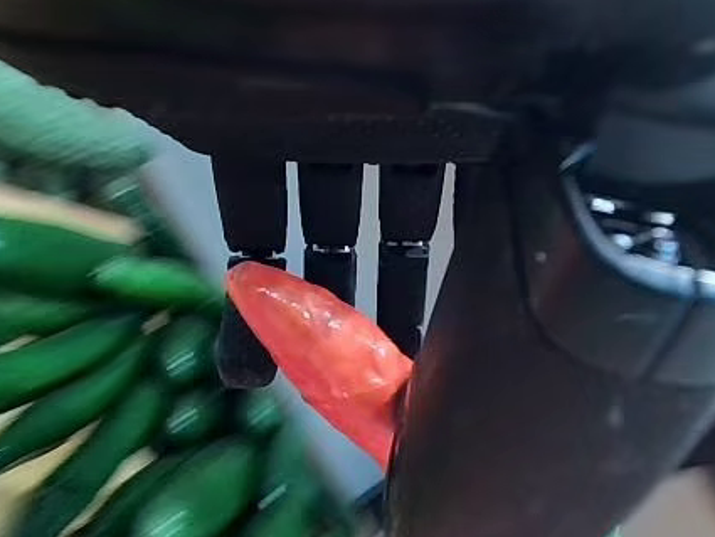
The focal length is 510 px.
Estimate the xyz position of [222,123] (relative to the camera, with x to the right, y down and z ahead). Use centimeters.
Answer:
(-1.6, -1.8, 6.4)

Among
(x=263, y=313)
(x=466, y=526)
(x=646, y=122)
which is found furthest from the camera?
(x=263, y=313)

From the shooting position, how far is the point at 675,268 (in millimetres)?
46

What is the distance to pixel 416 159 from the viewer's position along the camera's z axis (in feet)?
0.253

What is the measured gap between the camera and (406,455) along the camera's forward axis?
0.245 feet

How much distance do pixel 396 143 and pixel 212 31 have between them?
0.096 feet

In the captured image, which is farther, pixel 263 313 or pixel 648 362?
pixel 263 313

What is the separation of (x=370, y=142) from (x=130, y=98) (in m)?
0.029

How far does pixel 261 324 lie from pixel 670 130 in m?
0.091

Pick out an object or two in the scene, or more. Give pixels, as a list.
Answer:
- carrot [323,359]

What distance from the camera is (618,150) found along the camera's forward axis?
49 millimetres

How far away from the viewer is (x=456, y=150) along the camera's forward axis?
6.9 cm

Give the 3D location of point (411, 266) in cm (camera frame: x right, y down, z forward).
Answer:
(1.6, 0.0, 15.4)

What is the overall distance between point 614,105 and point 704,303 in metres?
0.020

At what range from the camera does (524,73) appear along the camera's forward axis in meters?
0.046

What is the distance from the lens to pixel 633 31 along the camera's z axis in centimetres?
4.1

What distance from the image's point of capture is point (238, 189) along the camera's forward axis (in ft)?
0.428

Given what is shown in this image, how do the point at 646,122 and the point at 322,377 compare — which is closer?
the point at 646,122
